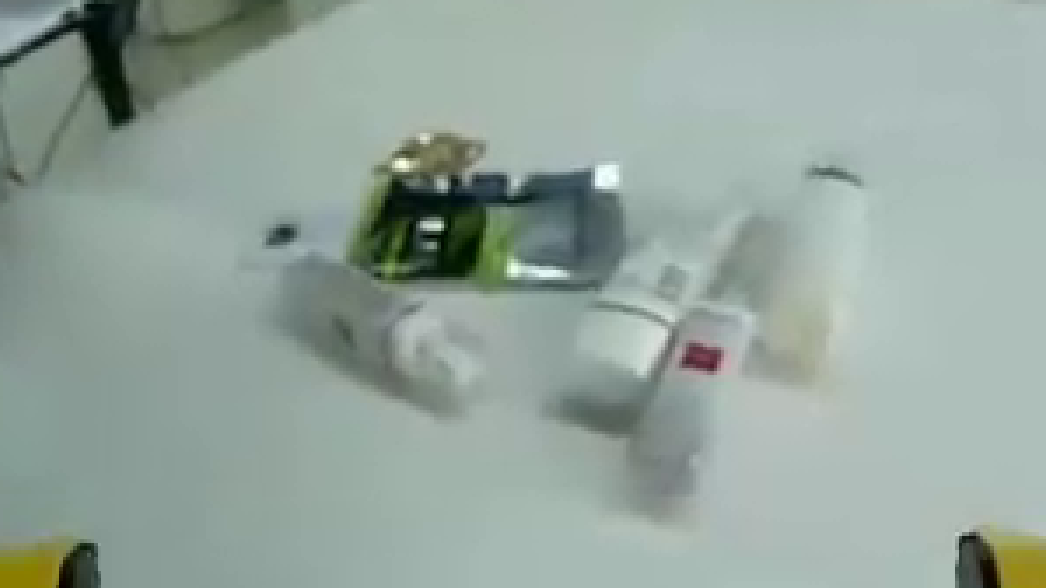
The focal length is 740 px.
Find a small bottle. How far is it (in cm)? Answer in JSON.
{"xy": [383, 327], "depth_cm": 32.4}
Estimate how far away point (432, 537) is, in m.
0.257
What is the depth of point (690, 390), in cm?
27.5
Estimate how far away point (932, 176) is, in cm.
46.3
